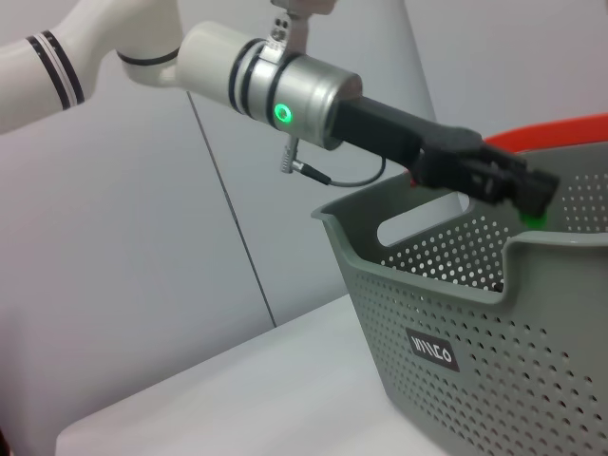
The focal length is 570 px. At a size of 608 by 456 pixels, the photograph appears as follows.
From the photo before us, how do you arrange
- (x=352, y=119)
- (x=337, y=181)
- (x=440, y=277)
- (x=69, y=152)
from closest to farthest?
(x=352, y=119), (x=440, y=277), (x=69, y=152), (x=337, y=181)

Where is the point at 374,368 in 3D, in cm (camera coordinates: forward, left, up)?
(63.2, -7.1, -15.2)

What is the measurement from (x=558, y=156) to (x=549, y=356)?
0.331 meters

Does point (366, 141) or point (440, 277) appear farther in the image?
point (440, 277)

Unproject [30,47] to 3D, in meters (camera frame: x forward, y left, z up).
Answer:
(0.430, 0.207, 0.136)

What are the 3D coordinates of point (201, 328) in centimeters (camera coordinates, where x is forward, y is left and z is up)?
(86.2, 16.2, -14.7)

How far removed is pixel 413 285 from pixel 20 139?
60.4 cm

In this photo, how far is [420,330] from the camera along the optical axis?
400 millimetres

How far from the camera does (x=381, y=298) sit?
44.1 centimetres

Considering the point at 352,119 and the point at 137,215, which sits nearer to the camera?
the point at 352,119

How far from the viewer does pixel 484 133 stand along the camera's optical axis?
813 millimetres

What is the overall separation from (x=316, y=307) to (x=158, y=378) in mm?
262

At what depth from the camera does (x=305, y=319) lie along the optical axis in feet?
2.797

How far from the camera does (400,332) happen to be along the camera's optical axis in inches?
17.11

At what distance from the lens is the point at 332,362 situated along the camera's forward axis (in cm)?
68.1

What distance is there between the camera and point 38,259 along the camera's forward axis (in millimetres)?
774

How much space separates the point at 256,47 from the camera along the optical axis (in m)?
0.449

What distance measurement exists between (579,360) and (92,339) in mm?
694

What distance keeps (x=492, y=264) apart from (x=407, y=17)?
0.470m

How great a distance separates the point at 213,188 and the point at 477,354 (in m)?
0.570

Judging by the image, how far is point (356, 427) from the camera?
53.2 cm

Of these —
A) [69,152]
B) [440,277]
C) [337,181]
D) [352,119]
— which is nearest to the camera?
[352,119]
